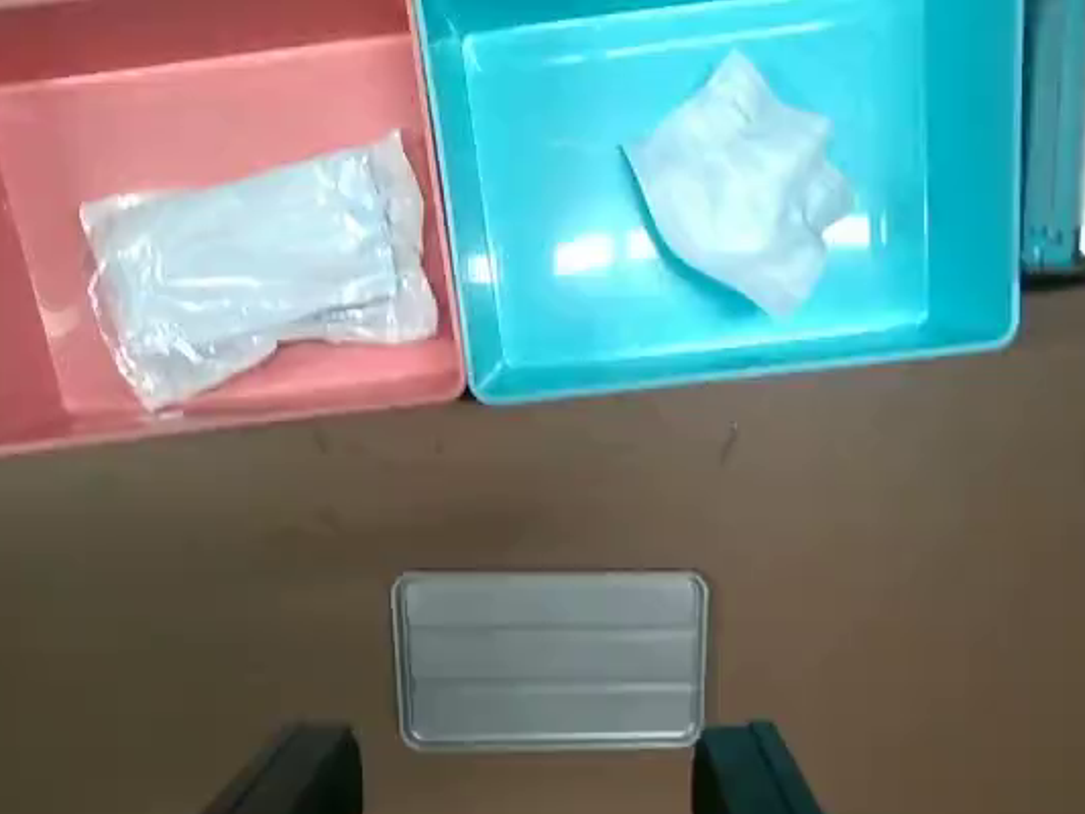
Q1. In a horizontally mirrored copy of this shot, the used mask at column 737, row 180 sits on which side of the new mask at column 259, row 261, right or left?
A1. left

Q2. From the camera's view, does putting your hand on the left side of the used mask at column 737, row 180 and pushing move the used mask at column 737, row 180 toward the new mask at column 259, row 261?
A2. no

